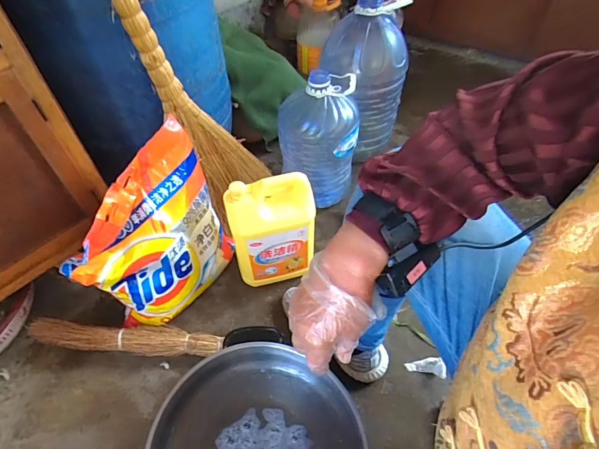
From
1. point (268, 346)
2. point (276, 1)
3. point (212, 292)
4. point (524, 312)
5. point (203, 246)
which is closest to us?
point (524, 312)

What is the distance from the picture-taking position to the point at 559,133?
0.283 metres

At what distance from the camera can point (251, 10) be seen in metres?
1.291

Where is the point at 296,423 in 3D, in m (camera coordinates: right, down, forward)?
(-0.007, 0.325, 0.593)

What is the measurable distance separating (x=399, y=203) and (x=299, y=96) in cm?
55.8

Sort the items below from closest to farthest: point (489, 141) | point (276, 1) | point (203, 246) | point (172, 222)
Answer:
point (489, 141)
point (172, 222)
point (203, 246)
point (276, 1)

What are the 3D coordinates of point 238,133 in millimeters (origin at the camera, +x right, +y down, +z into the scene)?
(-190, -279, 1103)

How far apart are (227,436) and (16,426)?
434mm

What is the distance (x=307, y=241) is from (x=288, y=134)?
0.268 meters

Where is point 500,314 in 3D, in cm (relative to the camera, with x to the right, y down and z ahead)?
(13.1, 5.9, 25.0)

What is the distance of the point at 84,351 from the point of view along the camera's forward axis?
0.721m

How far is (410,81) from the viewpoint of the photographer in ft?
4.632

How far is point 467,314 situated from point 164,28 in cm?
69.6

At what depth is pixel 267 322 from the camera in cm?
79.5

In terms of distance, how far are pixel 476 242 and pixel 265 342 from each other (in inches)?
13.83

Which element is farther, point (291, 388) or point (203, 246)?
point (203, 246)

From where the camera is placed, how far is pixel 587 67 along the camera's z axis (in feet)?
0.891

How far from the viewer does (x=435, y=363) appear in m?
0.722

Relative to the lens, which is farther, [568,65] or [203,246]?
[203,246]

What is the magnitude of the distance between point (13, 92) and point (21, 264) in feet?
1.053

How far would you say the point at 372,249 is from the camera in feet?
1.172

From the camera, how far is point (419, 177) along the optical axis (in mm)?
364

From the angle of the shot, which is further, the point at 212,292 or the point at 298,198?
the point at 212,292
